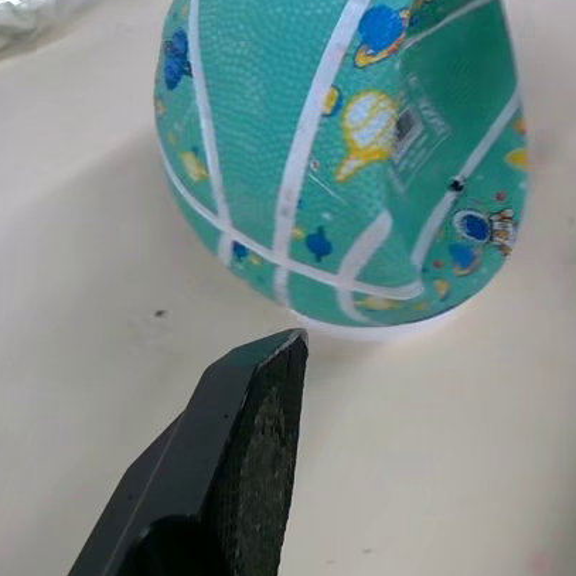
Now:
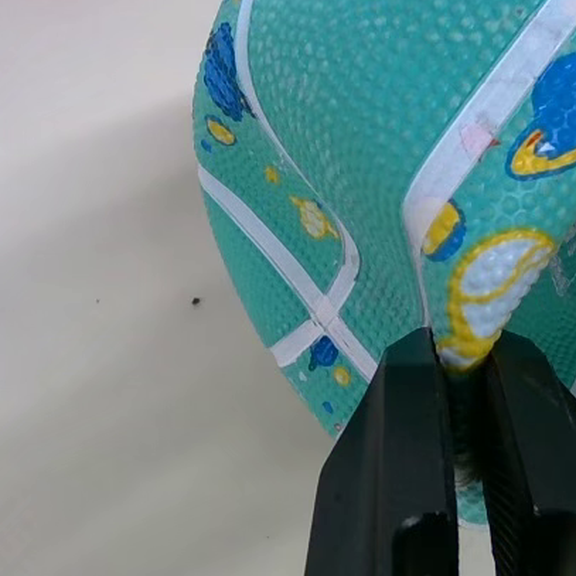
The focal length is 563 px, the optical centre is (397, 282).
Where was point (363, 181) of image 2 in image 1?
[273, 117]
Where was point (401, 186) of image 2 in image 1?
[297, 104]
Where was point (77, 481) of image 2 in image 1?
[95, 474]
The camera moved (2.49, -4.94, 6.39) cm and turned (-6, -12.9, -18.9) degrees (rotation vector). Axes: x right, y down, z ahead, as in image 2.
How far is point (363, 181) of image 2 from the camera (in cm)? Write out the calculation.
Match in image 1: (273, 117)
Lens distortion: small
Without the rotation = (273, 117) rotated by (6, 12.9, 18.9) degrees = (468, 43)
Disparity in y = 43 − 181 = -138 px
Pixels from centre = 43 − 282 = -239 px
Depth = (focal length × move down − pixels from centre × move ahead) / disparity = (563 × (-4.94) − (-239) × 6.39) / (-138) = (-2781.22 − (-1527.21)) / (-138) = -1254.01 / (-138) = 9.1 cm
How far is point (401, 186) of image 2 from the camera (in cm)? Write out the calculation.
Match in image 1: (297, 104)
Lens distortion: small
Without the rotation = (297, 104) rotated by (6, 12.9, 18.9) degrees = (496, 35)
Disparity in y = 35 − 186 = -151 px
Pixels from centre = 35 − 282 = -247 px
Depth = (focal length × move down − pixels from centre × move ahead) / disparity = (563 × (-4.94) − (-247) × 6.39) / (-151) = (-2781.22 − (-1578.33)) / (-151) = -1202.89 / (-151) = 8.0 cm
